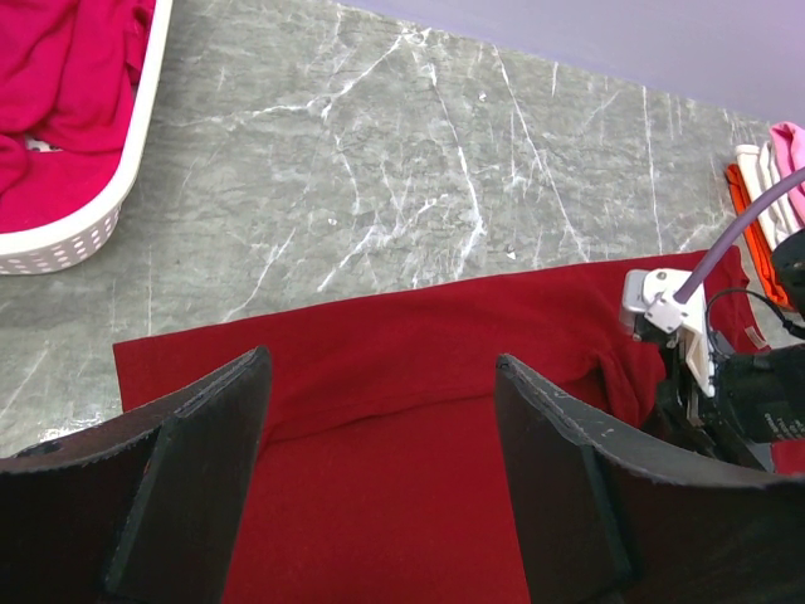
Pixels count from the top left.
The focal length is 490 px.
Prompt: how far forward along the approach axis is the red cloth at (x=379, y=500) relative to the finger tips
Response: Approx. 34 mm.

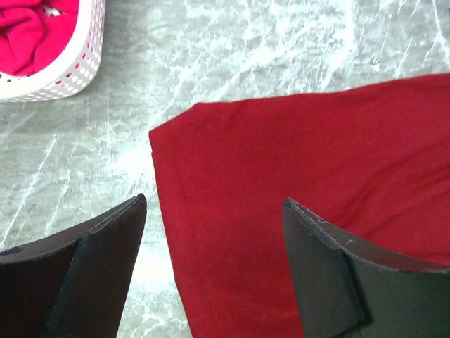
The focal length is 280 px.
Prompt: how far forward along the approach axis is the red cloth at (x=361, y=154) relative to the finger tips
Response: Approx. 133 mm.

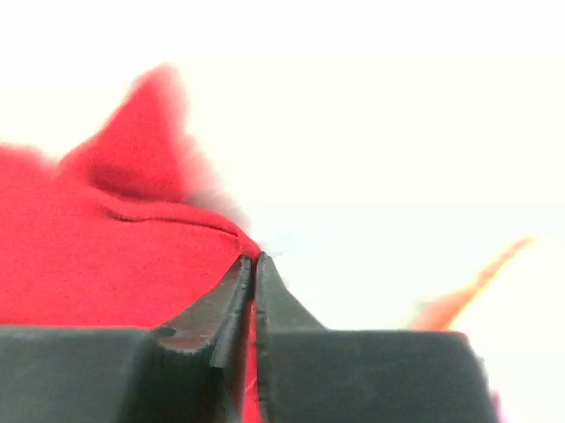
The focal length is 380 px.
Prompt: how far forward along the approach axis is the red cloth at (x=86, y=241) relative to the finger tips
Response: Approx. 40 mm.

